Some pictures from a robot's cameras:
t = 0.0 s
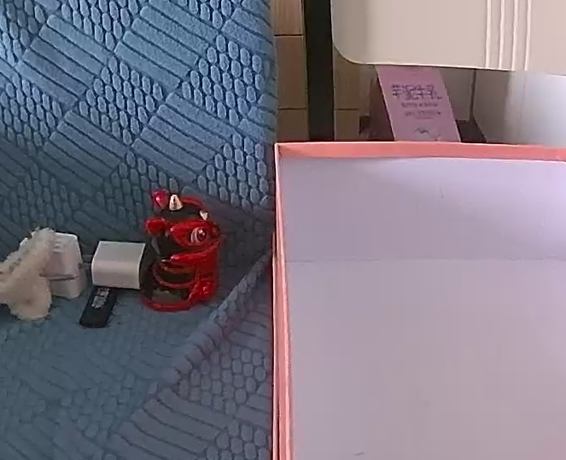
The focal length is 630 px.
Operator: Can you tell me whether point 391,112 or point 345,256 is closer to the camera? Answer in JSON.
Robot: {"answer": "point 345,256"}
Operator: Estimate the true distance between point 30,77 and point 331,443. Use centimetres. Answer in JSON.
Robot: {"answer_cm": 39}
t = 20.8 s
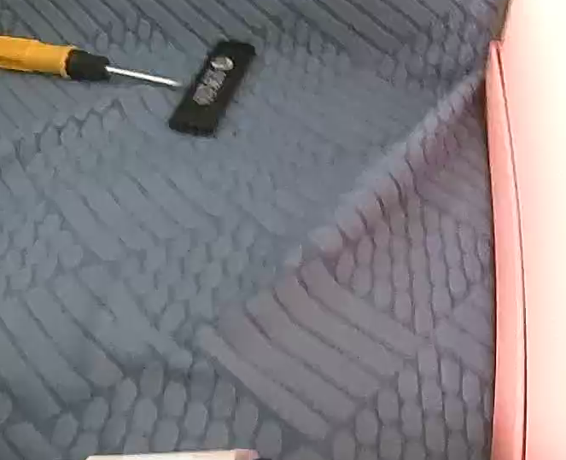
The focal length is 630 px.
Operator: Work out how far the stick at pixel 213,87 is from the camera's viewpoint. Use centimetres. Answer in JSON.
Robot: {"answer_cm": 34}
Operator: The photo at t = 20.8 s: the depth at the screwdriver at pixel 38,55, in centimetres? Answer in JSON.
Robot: {"answer_cm": 35}
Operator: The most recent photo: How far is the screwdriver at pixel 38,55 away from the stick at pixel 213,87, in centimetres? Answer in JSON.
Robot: {"answer_cm": 11}
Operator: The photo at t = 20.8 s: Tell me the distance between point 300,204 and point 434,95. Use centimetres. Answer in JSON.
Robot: {"answer_cm": 13}
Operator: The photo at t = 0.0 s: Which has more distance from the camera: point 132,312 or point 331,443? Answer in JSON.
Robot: {"answer": "point 132,312"}
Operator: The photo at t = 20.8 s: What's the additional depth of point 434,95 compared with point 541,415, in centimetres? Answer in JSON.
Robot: {"answer_cm": 18}
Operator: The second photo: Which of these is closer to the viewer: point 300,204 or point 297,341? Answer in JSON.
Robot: {"answer": "point 297,341"}
